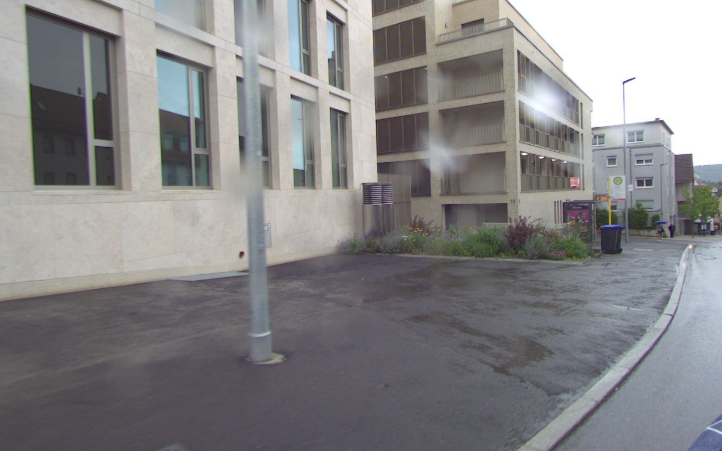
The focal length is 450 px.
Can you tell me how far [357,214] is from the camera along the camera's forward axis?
19.9 metres

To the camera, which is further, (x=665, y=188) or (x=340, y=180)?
(x=665, y=188)

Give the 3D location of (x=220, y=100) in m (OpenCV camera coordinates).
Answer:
(-3.84, -3.26, 12.15)

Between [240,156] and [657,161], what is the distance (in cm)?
5679

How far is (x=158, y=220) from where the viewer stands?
1039 centimetres

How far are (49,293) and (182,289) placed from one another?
3.10 meters

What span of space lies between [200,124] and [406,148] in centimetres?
1930

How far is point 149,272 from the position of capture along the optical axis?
10.1 m

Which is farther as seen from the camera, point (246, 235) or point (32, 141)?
point (246, 235)

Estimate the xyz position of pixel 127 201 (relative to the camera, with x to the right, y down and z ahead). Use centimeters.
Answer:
(-501, -50, 964)

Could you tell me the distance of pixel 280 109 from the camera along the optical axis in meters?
14.7

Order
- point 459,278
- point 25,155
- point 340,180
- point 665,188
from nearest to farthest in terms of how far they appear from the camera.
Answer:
1. point 25,155
2. point 459,278
3. point 340,180
4. point 665,188

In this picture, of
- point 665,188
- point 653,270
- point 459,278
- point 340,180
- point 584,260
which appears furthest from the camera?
point 665,188

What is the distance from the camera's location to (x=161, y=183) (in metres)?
10.4

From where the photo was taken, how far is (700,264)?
14.3m

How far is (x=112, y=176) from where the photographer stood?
31.6 ft

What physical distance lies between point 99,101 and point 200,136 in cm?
309

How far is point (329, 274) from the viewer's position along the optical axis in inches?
453

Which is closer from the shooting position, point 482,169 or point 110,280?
point 110,280

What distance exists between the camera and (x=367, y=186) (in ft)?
62.4

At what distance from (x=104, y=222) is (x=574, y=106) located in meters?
39.4

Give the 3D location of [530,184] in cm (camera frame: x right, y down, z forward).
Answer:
(1047, -246, 2786)

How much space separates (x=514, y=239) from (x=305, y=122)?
8.55 m
